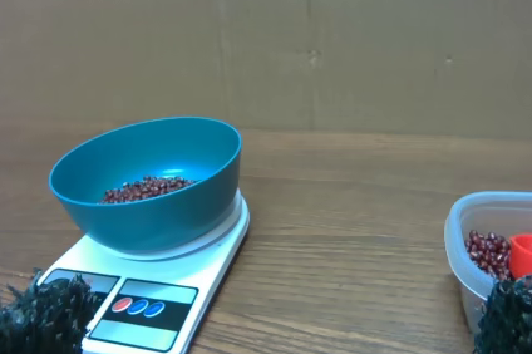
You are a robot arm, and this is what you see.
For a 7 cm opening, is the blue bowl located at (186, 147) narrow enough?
no

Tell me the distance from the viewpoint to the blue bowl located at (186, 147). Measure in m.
around 0.45 m

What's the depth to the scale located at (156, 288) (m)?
around 0.33 m

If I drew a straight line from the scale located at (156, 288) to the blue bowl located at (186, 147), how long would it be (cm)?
around 16 cm

